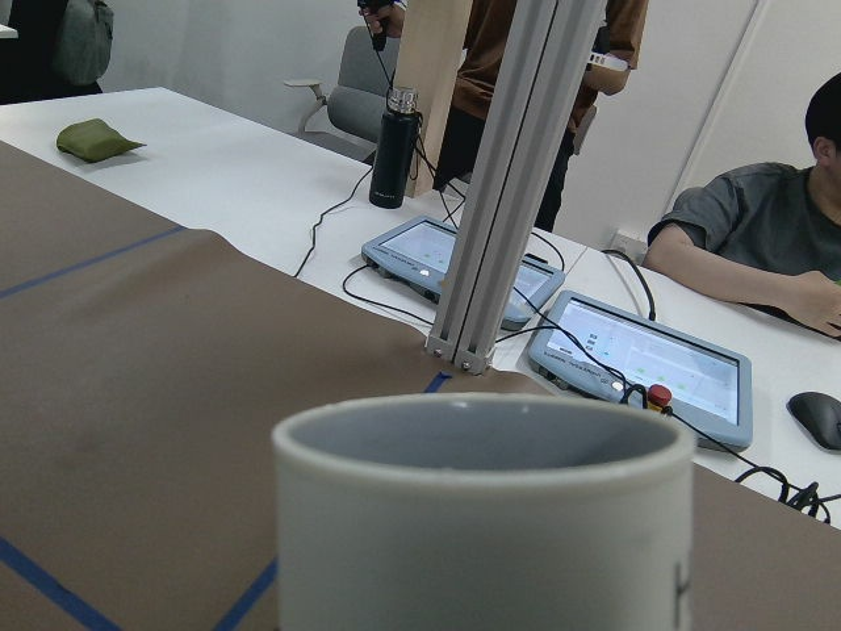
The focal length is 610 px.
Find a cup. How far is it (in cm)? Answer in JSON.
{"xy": [436, 512], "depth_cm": 9.3}
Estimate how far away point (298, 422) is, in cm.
13.4
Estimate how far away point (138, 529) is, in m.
0.41
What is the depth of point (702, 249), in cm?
122.3
